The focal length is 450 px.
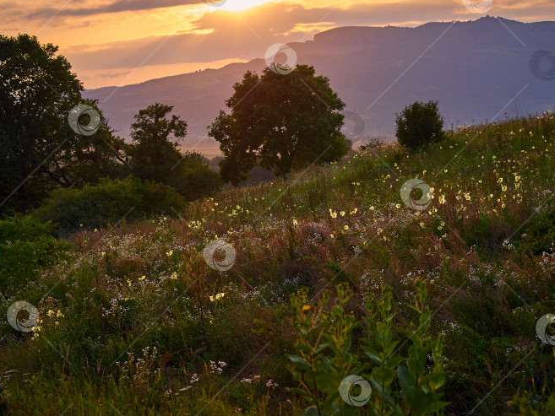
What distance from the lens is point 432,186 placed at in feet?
30.6

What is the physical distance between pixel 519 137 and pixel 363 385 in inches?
479

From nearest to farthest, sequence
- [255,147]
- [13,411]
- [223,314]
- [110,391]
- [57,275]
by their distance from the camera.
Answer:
[13,411] < [110,391] < [223,314] < [57,275] < [255,147]

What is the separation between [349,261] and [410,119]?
11.9 m

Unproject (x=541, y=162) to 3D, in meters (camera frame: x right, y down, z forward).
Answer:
(5.35, -0.93, 9.28)

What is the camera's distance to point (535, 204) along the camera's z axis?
627 centimetres

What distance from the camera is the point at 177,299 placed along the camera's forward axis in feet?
18.2

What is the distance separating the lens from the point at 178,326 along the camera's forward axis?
15.9 feet

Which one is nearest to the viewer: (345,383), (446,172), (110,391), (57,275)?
(345,383)

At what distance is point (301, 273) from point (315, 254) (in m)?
0.51

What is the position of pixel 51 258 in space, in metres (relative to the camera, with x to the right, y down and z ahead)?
(-4.44, 1.00, 8.81)

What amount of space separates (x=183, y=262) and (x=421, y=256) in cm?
359

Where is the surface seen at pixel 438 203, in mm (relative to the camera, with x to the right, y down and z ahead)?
(2538, -67, 7166)

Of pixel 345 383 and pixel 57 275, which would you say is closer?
pixel 345 383

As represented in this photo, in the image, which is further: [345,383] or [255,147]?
[255,147]

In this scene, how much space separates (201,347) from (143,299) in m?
1.47

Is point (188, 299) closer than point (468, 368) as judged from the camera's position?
No

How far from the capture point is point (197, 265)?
6.45 metres

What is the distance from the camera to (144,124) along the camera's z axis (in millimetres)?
30617

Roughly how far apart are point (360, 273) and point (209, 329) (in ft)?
5.99

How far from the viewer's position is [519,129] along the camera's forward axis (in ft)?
42.2

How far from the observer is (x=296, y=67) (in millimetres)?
35345

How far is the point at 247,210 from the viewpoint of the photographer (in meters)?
10.9
